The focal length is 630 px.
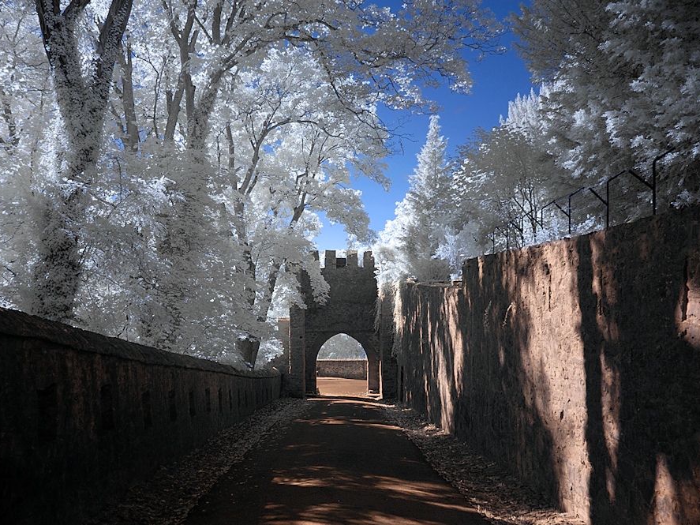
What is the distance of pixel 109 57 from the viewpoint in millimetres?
10207

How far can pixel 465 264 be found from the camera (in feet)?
34.5

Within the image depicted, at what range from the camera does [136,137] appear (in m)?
14.1

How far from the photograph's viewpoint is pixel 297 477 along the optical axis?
7740 millimetres

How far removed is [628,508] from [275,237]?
16.4 meters

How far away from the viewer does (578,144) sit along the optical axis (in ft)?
42.4

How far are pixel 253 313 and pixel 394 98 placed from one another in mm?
6918

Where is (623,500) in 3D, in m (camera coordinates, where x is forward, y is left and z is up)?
(5.08, -2.17, -1.90)

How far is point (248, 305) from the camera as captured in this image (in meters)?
14.9

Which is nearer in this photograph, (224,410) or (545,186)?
(224,410)

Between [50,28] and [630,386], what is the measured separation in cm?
935

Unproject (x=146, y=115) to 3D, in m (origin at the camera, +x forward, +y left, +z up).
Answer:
(17.41, 5.66, 4.08)

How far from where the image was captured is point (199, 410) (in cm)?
994

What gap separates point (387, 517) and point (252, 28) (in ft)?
35.8

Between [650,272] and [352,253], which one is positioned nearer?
[650,272]

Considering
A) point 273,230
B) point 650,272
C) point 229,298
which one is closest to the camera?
point 650,272

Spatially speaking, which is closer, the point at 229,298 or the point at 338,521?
the point at 338,521

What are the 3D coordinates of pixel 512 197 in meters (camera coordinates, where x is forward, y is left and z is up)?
(17.95, -4.59, 1.83)

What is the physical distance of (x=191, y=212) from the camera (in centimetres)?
1256

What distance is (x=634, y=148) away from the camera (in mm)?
11013

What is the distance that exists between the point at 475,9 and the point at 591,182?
400 cm

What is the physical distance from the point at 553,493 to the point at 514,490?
75 cm

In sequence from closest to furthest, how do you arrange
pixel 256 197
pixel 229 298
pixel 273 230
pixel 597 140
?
pixel 597 140 < pixel 229 298 < pixel 273 230 < pixel 256 197
